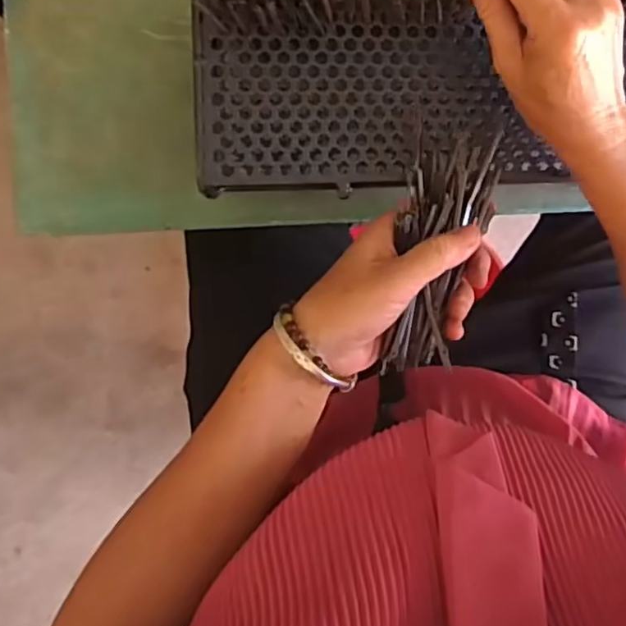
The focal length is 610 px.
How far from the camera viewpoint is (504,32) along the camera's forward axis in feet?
0.958

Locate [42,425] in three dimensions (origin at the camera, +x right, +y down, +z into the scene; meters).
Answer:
(-0.425, 0.164, 1.140)

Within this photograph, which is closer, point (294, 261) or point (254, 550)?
point (254, 550)

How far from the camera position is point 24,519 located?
46.64 inches

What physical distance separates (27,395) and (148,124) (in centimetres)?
78.3

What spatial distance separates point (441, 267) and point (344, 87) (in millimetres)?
132

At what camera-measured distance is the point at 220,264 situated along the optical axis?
0.575 metres

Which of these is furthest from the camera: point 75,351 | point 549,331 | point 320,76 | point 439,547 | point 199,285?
point 75,351

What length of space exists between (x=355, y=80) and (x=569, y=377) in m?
0.297

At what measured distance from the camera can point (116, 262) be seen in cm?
106.6

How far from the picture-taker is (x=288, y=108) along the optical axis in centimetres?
37.1

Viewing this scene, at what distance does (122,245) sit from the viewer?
3.461 ft

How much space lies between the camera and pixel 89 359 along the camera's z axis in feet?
3.685

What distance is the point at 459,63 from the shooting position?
0.360 meters

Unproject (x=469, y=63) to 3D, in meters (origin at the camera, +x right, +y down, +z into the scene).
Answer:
(0.099, -0.160, 0.358)

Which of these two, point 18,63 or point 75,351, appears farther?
point 75,351

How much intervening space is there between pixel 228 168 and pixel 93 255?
736 mm

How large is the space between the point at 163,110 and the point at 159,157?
3.5 cm

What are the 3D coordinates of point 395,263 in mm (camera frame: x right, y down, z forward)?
(47, -29, 340)

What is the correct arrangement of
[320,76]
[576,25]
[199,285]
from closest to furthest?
[576,25] < [320,76] < [199,285]

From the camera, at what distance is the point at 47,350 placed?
1101 millimetres

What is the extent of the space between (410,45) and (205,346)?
33.6 cm

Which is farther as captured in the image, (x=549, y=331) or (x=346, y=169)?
(x=549, y=331)
